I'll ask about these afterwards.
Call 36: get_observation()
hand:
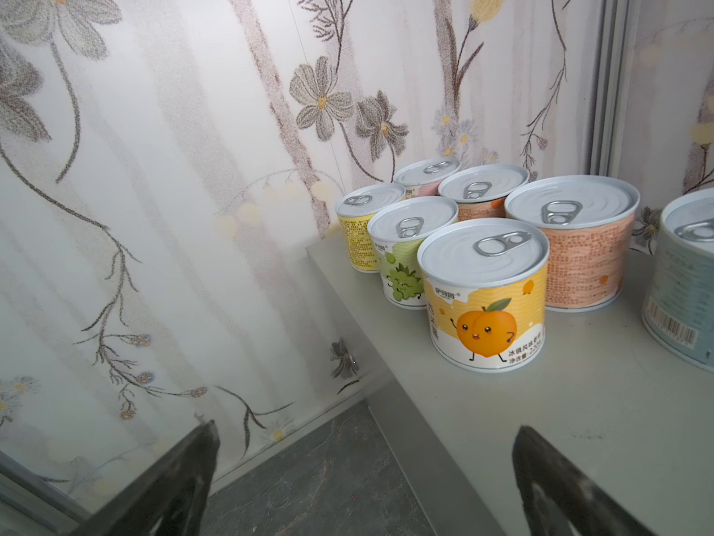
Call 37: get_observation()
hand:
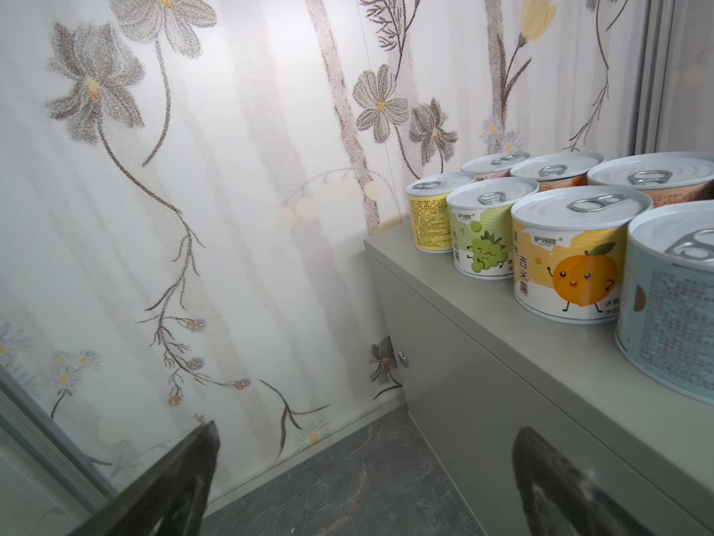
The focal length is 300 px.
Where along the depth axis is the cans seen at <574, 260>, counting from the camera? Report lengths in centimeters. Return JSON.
{"answer_cm": 17.3}

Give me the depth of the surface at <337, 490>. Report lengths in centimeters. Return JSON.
{"answer_cm": 49.3}

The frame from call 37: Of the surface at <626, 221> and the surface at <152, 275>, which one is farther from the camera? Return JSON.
{"answer": "surface at <152, 275>"}

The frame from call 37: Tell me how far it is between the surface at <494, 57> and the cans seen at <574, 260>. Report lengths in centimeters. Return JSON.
{"answer_cm": 49.1}

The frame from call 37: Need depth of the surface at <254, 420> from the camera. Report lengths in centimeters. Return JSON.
{"answer_cm": 54.9}

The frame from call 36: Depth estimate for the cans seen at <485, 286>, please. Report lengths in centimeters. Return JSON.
{"answer_cm": 15.4}

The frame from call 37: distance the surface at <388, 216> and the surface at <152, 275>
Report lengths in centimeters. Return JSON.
{"answer_cm": 37.2}

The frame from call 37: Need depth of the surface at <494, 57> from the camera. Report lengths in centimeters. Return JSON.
{"answer_cm": 51.2}

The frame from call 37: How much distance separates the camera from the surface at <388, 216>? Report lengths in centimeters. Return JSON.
{"answer_cm": 53.2}

